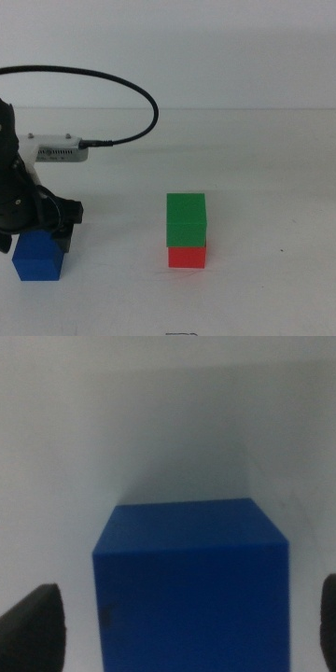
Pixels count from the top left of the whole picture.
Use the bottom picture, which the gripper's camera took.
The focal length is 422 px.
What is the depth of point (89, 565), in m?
0.155
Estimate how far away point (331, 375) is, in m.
0.148
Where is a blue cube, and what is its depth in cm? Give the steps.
Pixel: (192, 551)
Edge pixels: (96, 586), (288, 584)
Apparent size = sqrt((288 - 96)**2 + (586 - 584)**2) = 192 px
Real size ~ 5.0 cm
Distance = focal length * real size / apparent size = 422 * 5.0 / 192 = 11.0 cm
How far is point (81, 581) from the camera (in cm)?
15.6
